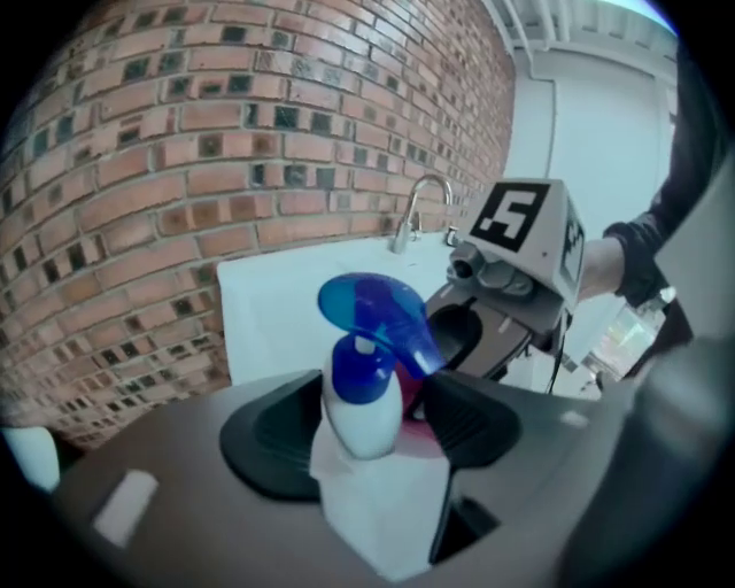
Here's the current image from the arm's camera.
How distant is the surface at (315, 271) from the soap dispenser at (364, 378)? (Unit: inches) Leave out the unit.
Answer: 13.3
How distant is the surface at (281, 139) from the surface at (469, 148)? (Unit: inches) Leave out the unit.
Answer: 34.8
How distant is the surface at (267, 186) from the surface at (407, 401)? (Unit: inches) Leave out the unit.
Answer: 16.4
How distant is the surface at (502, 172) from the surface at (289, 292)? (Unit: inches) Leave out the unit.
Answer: 72.4
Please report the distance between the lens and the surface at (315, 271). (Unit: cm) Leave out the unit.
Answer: 37.5
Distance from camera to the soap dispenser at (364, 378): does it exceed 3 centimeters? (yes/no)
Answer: yes
